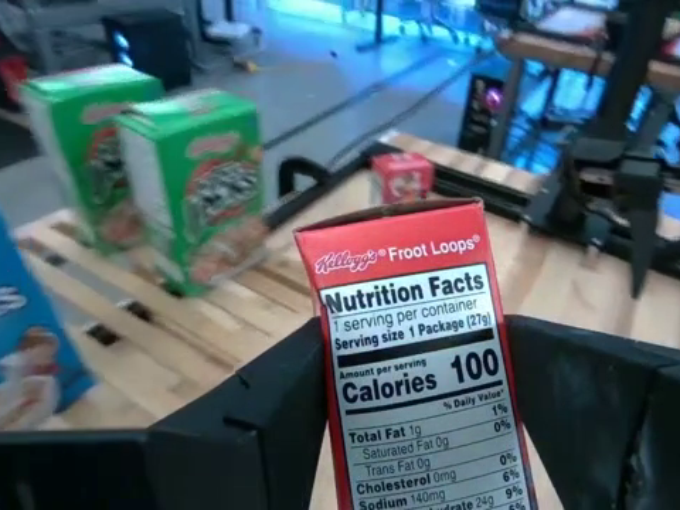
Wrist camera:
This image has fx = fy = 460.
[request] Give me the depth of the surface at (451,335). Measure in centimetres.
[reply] 9
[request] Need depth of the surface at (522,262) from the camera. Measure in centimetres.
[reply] 67
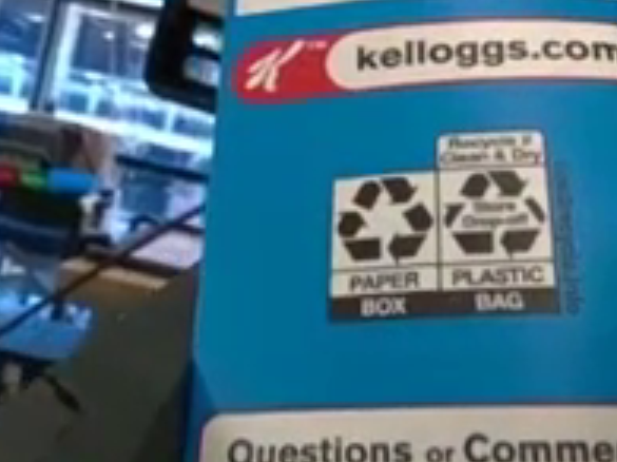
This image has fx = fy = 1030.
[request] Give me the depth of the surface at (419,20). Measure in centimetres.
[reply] 9
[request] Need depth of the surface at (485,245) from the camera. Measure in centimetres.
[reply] 9
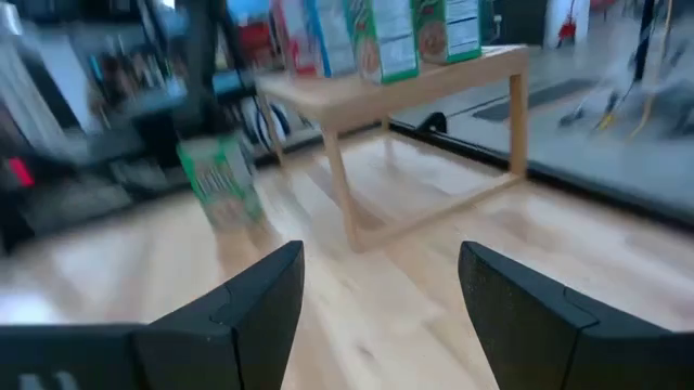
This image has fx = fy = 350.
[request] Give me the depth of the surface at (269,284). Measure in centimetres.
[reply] 7
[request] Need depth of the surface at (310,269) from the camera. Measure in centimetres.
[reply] 39
